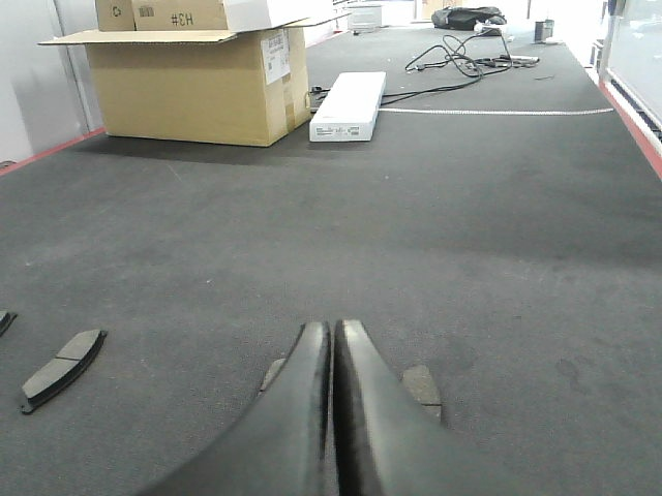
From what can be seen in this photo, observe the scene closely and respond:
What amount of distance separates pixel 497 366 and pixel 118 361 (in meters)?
0.381

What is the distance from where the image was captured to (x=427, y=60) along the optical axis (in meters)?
2.060

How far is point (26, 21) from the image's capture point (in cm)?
116.1

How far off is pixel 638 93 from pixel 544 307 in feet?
3.141

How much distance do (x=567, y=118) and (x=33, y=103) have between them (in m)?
1.268

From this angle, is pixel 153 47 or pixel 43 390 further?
pixel 153 47

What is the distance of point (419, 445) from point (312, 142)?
44.45 inches

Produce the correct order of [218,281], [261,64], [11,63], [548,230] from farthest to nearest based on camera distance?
[11,63] > [261,64] > [548,230] > [218,281]

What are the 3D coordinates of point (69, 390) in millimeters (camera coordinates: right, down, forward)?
(-252, 154, 498)

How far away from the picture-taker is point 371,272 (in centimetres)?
65.6

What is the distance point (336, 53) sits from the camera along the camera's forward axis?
8.262 ft

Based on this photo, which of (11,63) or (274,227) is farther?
(11,63)

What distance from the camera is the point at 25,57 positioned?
1193 millimetres

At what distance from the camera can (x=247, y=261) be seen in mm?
698

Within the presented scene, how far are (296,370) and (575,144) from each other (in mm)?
1104

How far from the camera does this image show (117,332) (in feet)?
1.885

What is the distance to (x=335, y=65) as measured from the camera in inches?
85.65

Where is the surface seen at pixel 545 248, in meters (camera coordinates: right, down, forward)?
(0.289, 0.023, 0.687)

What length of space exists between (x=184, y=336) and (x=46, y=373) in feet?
0.440

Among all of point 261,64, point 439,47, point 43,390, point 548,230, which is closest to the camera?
point 43,390

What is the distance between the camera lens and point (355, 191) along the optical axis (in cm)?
89.8

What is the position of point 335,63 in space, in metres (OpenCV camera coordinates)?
(0.026, -0.733, 2.231)

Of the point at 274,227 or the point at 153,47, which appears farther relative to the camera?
the point at 153,47
